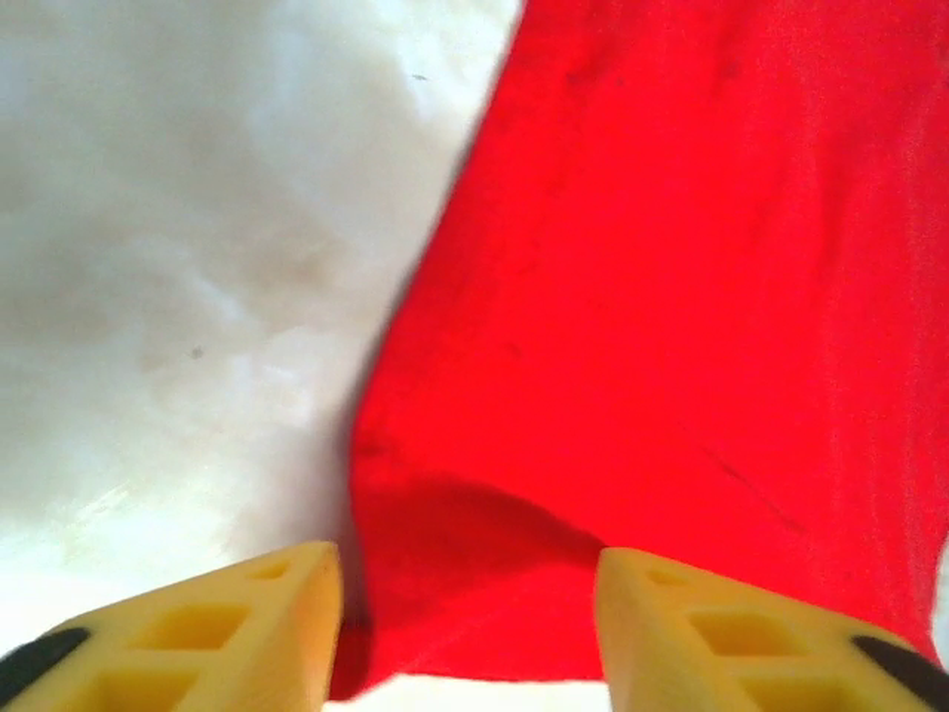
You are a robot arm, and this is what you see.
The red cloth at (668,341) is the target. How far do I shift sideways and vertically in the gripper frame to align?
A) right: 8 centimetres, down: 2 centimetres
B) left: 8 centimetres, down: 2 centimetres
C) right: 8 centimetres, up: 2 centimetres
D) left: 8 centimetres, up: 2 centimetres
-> A
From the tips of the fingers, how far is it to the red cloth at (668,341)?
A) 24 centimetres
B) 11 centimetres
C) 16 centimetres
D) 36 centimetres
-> C
